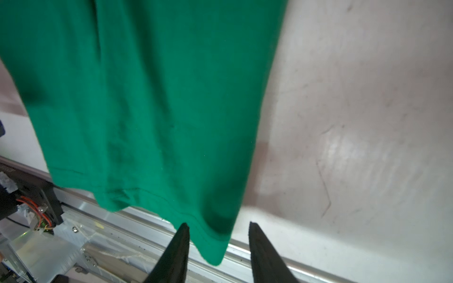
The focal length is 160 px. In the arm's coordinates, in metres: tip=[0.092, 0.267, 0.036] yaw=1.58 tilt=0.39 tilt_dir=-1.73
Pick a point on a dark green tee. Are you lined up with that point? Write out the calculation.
Dark green tee: pixel (140, 80)
Spot straight below the gripper: (227, 208)
Error right in the picture: about -0.050 m
Error up in the picture: about 0.078 m
Picture right, in the arm's axes = (cos(yaw), sin(yaw)) = (cos(1.58), sin(1.58)) = (-0.009, 1.000)
Picture up, in the arm's axes = (-sin(yaw), cos(yaw)) = (-1.000, -0.009)
Move = error right * picture right + error up * picture up = -0.050 * (-0.009, 1.000) + 0.078 * (-1.000, -0.009) = (-0.078, -0.051) m
New position = tip + move = (0.092, 0.267) + (-0.078, -0.051) = (0.014, 0.216) m
Distance to move = sqrt((-0.078)^2 + (-0.051)^2) = 0.093 m
Lined up (within 0.02 m)? 0.093 >= 0.02, so no
